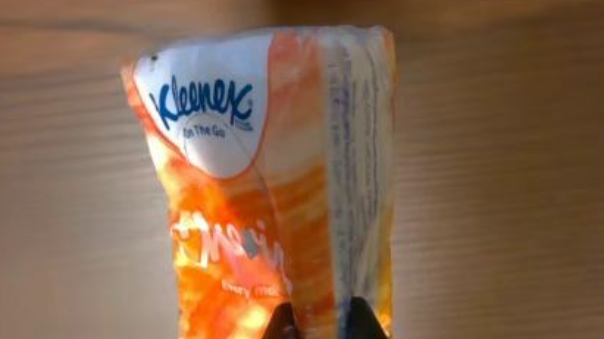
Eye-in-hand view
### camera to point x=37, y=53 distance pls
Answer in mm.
169 mm.

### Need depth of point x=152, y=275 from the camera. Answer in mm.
212 mm.

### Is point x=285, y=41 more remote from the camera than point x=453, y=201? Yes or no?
No.

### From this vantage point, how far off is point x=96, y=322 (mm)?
223 mm.

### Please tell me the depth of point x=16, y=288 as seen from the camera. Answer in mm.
215 mm.

